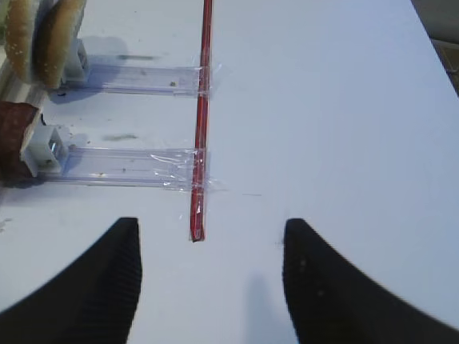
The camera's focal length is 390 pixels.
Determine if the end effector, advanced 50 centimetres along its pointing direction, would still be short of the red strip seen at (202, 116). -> No.
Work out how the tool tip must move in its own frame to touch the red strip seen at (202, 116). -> Left 0.8 centimetres / down 4.6 centimetres / forward 26.8 centimetres.
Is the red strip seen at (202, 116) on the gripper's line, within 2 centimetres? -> No.
